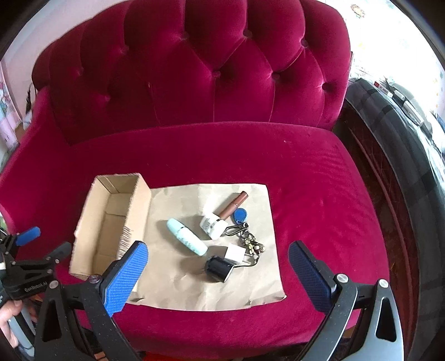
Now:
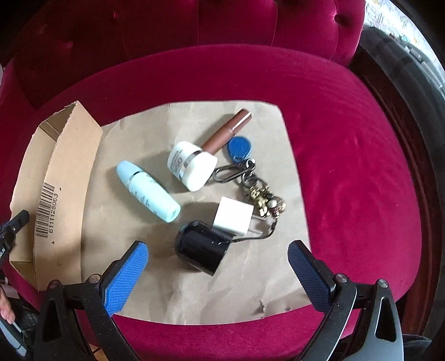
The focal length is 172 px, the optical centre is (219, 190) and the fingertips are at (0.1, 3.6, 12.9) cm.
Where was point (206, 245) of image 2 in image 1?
[221, 267]
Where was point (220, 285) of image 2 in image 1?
[227, 290]
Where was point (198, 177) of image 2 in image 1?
[217, 233]
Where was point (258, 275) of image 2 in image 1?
[248, 285]
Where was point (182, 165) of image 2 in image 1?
[209, 227]
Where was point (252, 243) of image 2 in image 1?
[245, 268]
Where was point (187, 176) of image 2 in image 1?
[211, 232]
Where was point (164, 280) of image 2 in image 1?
[196, 287]
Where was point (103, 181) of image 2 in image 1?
[154, 227]
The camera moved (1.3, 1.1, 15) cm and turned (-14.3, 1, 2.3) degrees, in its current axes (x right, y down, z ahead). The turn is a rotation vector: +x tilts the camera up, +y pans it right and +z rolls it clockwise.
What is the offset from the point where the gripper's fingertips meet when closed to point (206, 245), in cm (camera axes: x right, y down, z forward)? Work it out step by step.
Match in image 1: (221, 267)
Lens distortion: too large to triangulate
Estimated depth ≈ 12.9 cm
Right of the camera = (x - centre x) * depth / focal length = (206 - 219) * 12.9 / 172 = -1.0 cm
Down from the camera = (y - centre y) * depth / focal length = (245 - 190) * 12.9 / 172 = 4.1 cm
From the fingertips = (right, down, depth) - fingertips = (-1.0, 4.1, 12.9) - (0.1, 3.6, 12.9) = (-1.1, 0.5, 0.0) cm
Would closing now pinch that exact spot? yes
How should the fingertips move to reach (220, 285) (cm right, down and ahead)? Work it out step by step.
Match in image 1: (227, 290)
Lens distortion: too large to triangulate
Estimated depth ≈ 14.5 cm
Right of the camera ≈ 0.0 cm
Down from the camera ≈ 9.0 cm
From the fingertips = (right, down, depth) - fingertips = (0.0, 9.0, 14.5) - (0.1, 3.6, 12.9) = (-0.1, 5.4, 1.6) cm
Would closing now pinch that exact spot? no
